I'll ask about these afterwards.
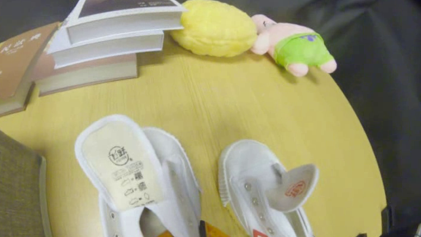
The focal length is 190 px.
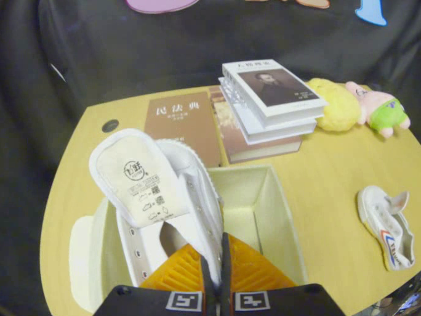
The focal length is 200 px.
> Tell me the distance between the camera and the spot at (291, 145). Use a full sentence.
The distance from the camera to the spot at (291, 145) is 414 millimeters.
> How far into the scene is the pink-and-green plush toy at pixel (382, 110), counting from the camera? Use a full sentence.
Relative to the camera, the pink-and-green plush toy at pixel (382, 110) sits at a depth of 414 millimeters.
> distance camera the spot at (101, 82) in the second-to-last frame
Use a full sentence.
The depth of the spot at (101, 82) in the second-to-last frame is 267 millimeters.
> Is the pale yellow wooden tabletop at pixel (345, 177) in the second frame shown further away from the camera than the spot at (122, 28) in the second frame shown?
no
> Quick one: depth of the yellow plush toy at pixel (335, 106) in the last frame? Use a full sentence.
Measured from the camera, the yellow plush toy at pixel (335, 106) in the last frame is 412 millimeters away.
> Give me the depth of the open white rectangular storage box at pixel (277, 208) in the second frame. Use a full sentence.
From where the picture was taken, the open white rectangular storage box at pixel (277, 208) in the second frame is about 206 millimeters away.
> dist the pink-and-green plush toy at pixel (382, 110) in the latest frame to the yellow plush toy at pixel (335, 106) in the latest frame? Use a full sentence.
The real-world distance between the pink-and-green plush toy at pixel (382, 110) in the latest frame and the yellow plush toy at pixel (335, 106) in the latest frame is approximately 194 millimeters.
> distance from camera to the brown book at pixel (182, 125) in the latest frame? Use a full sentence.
From where the picture was taken, the brown book at pixel (182, 125) in the latest frame is about 464 millimeters away.
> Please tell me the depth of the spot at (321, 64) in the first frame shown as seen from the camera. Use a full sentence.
The camera is separated from the spot at (321, 64) in the first frame shown by 372 millimeters.
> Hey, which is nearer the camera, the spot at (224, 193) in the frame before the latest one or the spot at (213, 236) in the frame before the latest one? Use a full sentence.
Weighing the spot at (224, 193) in the frame before the latest one against the spot at (213, 236) in the frame before the latest one for camera distance, the nearer is the spot at (213, 236) in the frame before the latest one.
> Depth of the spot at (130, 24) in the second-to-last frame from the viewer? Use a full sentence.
The depth of the spot at (130, 24) in the second-to-last frame is 228 millimeters.
